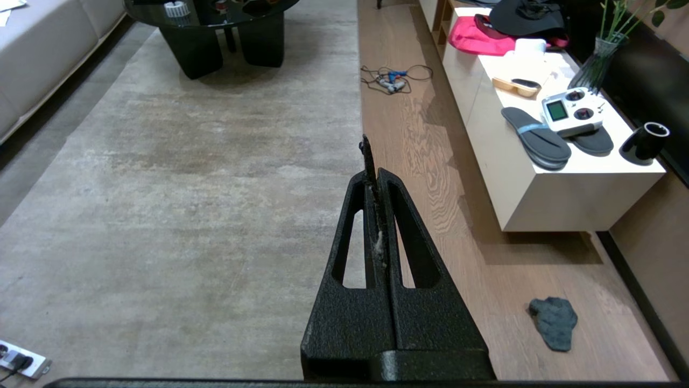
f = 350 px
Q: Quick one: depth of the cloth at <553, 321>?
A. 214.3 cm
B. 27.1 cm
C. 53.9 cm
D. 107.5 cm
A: D
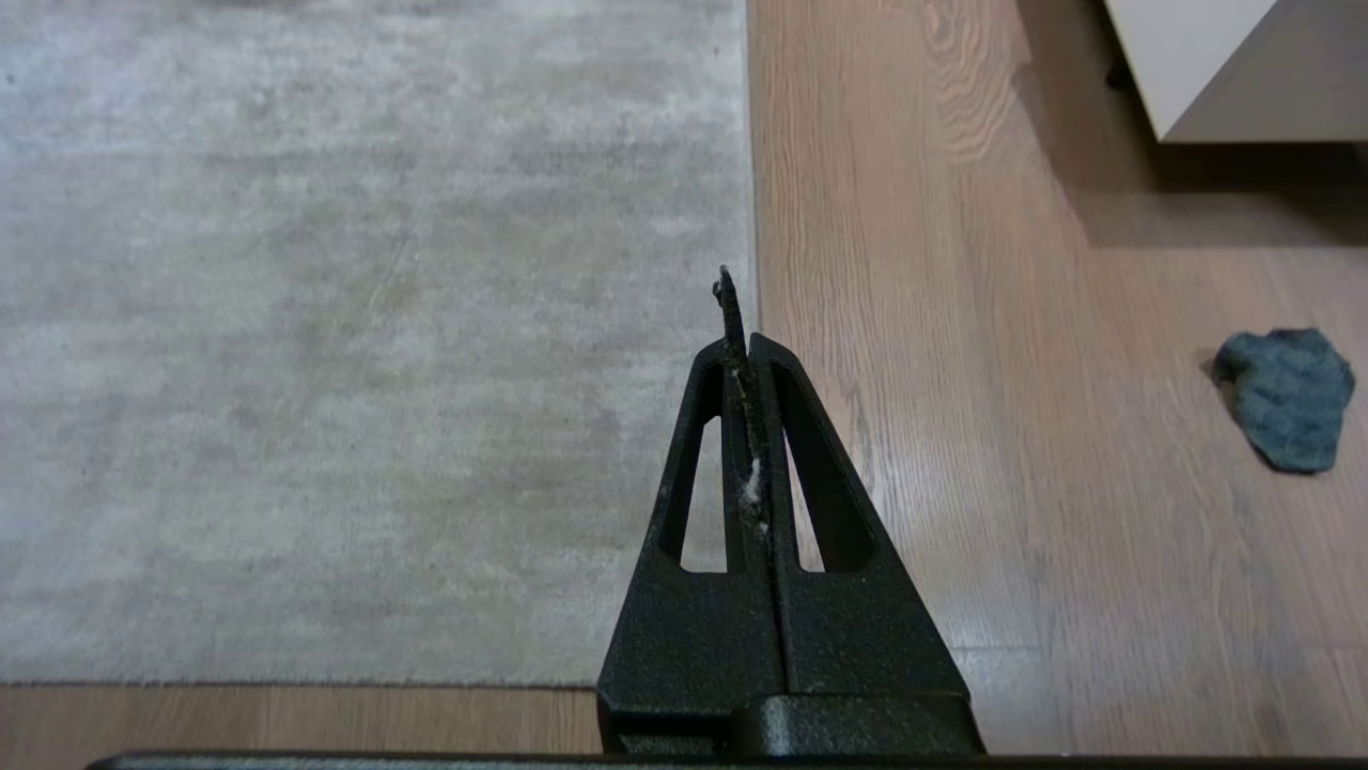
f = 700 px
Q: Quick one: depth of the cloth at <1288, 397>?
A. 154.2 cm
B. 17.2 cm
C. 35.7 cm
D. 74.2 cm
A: D
